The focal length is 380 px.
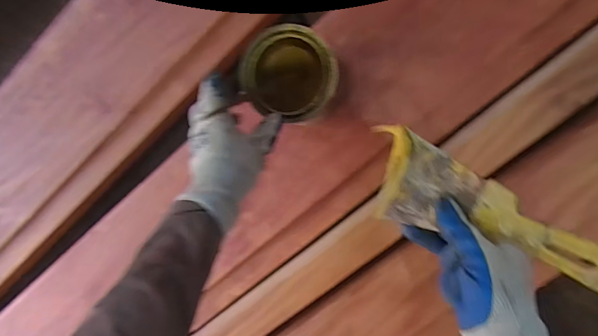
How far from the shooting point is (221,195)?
33.6cm

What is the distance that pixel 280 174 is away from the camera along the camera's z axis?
57.0 centimetres

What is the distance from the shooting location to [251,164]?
1.222 ft

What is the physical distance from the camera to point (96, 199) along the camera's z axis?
67.9cm

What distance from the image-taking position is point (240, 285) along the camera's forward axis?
0.615 m

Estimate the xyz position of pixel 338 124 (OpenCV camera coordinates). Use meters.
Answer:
(0.057, -0.063, 0.552)

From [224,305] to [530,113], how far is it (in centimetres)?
51.6

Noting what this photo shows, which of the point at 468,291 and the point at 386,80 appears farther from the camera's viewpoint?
the point at 386,80

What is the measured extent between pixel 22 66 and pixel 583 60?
81.0 cm

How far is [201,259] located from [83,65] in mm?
481

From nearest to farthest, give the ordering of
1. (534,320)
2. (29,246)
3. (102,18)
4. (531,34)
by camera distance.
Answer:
(534,320) → (531,34) → (102,18) → (29,246)

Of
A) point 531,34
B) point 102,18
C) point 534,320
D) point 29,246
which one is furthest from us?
point 29,246

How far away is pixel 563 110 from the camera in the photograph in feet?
1.451

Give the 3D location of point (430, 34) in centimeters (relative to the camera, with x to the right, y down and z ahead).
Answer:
(17.9, -18.2, 52.3)

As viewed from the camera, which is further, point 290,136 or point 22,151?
point 22,151

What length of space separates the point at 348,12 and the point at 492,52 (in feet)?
0.661

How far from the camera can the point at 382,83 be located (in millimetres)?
540

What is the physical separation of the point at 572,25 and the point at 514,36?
70 millimetres

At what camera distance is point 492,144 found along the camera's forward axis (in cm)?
46.0

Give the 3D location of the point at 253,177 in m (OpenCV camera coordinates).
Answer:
(-0.044, 0.009, 0.371)

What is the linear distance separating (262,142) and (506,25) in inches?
14.50

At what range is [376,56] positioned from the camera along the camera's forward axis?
53.8 centimetres

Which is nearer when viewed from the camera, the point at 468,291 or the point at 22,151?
the point at 468,291
